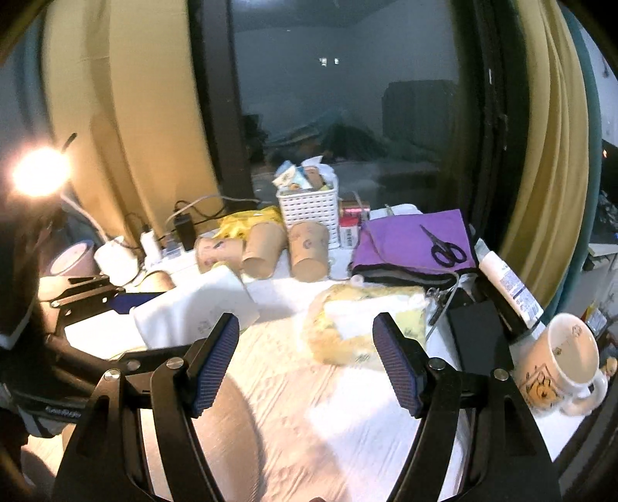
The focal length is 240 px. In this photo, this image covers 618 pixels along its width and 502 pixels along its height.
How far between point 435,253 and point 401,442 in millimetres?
273

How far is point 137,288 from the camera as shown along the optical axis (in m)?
0.39

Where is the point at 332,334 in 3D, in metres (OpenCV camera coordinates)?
(0.026, 0.080, 0.223)

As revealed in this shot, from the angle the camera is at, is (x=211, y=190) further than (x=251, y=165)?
No

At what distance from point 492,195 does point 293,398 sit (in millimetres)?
901

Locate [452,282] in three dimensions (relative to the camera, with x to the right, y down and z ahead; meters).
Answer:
(0.208, 0.041, 0.294)

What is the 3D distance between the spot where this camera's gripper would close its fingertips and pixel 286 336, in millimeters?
176

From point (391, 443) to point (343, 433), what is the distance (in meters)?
0.05

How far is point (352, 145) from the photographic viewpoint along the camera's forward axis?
554 millimetres

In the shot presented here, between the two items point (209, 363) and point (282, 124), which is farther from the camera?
point (282, 124)

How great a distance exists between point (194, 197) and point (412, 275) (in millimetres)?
426

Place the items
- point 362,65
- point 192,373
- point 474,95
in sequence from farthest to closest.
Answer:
point 474,95
point 362,65
point 192,373

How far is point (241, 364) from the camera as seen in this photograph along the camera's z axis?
0.26 metres

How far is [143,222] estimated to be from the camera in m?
0.43

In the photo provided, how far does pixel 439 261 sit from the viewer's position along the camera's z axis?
316mm

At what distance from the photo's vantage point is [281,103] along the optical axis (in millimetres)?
439

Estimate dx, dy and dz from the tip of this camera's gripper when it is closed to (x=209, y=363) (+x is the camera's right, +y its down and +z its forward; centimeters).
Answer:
(-3.7, 0.4, -5.4)

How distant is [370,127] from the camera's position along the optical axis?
21.35 inches

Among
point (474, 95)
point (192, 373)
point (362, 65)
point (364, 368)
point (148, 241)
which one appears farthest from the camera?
point (474, 95)

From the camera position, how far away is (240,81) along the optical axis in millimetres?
381

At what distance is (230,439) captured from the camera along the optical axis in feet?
0.57

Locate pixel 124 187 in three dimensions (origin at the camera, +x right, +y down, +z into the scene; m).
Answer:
(-0.381, -0.137, 0.376)

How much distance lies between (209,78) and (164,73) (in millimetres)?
108

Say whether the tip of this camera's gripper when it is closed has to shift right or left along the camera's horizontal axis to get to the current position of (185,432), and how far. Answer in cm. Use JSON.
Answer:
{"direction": "left", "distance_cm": 3.3}

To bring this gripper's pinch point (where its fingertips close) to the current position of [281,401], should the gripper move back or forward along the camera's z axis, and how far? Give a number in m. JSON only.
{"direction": "forward", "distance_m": 0.086}

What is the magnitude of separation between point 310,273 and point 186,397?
301 millimetres

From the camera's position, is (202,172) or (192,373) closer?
(192,373)
